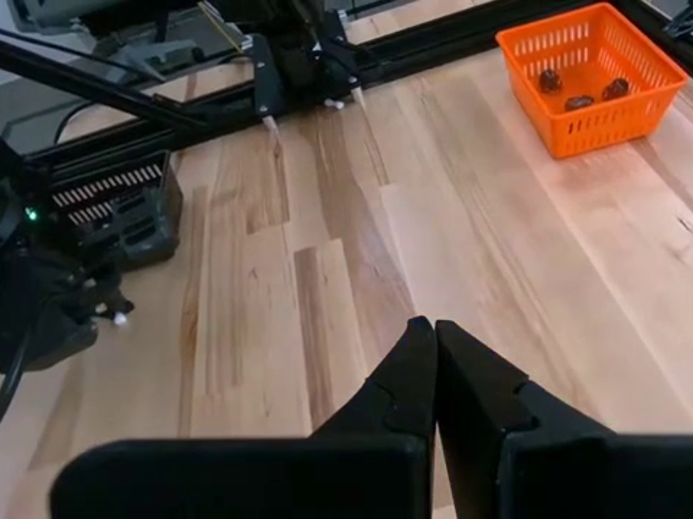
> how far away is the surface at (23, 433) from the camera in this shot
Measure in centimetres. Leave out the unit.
38.2
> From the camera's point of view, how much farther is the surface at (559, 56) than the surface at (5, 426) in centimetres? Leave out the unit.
6.2
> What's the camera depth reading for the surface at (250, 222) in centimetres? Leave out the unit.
46.3
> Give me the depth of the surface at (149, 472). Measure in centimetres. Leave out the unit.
3.6
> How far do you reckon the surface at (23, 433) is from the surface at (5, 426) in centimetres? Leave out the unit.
2.3
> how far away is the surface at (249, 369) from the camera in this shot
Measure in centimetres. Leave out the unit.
35.9
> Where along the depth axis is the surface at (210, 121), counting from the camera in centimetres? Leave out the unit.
56.3
